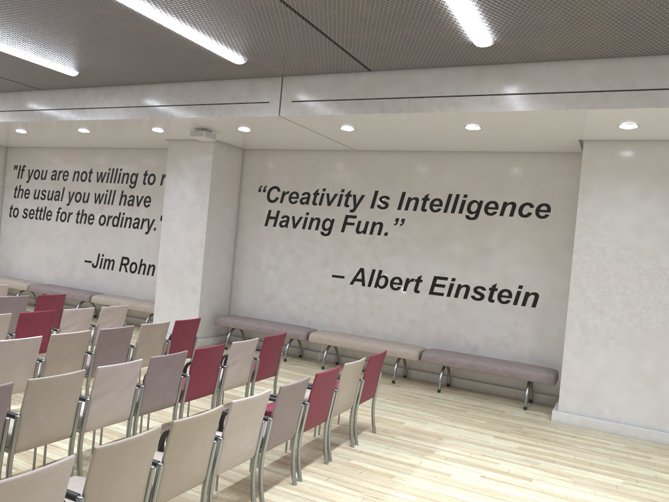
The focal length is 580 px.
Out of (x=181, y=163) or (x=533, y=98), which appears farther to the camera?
(x=181, y=163)

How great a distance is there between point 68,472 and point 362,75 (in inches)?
215

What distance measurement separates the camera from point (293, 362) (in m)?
9.28

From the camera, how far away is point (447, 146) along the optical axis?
8.36 m

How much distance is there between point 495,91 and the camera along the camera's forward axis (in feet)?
20.2

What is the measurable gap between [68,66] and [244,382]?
4.98 metres

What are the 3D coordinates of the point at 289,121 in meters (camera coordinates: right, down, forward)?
(-0.59, -1.71, 7.66)

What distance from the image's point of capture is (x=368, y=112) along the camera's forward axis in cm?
680

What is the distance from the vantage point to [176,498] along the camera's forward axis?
4.21 metres

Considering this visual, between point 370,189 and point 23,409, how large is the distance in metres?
6.48

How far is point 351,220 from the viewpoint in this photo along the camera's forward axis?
31.1ft

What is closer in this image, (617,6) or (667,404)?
(617,6)

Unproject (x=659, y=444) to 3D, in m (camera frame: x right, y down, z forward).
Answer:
(3.71, 2.21, 6.62)

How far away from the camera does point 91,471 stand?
2744 millimetres

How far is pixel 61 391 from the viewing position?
399 centimetres

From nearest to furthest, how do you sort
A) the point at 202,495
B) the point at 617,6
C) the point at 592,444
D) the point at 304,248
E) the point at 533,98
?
the point at 202,495 < the point at 617,6 < the point at 533,98 < the point at 592,444 < the point at 304,248

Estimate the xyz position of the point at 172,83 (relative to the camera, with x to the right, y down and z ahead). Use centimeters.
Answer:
(-228, -237, 816)

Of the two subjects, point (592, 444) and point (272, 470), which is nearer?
point (272, 470)

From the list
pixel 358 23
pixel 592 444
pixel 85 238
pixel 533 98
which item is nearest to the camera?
pixel 358 23

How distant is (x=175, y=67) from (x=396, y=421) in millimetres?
5133

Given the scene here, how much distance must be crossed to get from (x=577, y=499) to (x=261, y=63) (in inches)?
220

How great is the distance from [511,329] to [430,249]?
5.44 feet

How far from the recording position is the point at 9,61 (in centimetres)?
780
